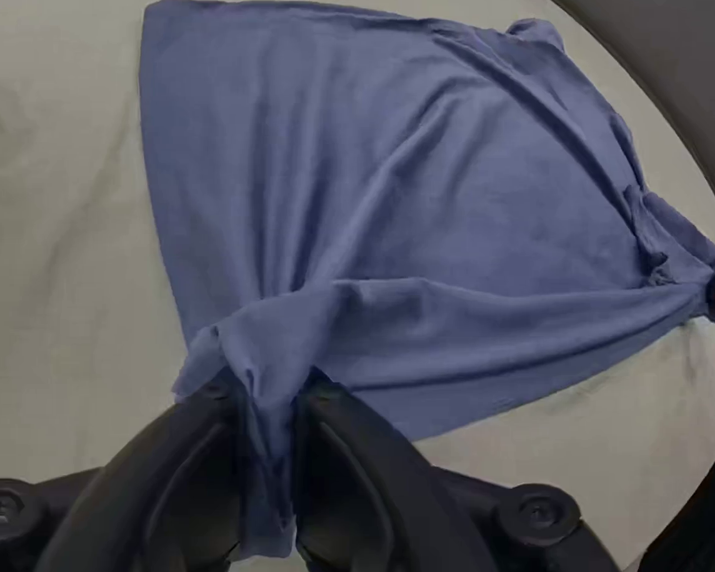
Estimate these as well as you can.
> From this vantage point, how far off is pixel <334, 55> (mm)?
302 mm
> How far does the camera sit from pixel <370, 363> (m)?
0.180 m
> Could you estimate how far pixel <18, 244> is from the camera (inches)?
5.8 in
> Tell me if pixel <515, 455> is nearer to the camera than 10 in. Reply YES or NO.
YES
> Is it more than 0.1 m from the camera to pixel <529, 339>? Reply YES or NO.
YES
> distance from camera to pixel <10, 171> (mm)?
158 mm
